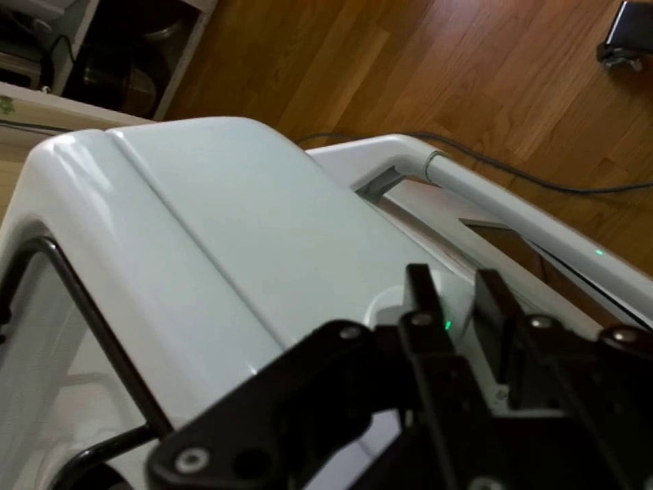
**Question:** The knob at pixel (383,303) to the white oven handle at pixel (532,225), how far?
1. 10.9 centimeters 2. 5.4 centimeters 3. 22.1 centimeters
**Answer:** 1

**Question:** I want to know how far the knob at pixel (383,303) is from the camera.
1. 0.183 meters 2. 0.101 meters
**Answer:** 1

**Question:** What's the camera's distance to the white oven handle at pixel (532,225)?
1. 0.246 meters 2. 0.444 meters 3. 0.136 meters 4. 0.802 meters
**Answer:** 1

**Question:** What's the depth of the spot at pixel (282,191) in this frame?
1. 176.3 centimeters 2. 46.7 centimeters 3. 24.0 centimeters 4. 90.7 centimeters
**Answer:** 3

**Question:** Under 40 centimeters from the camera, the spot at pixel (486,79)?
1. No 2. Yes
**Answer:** 1

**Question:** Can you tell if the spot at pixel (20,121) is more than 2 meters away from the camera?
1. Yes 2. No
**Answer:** 2

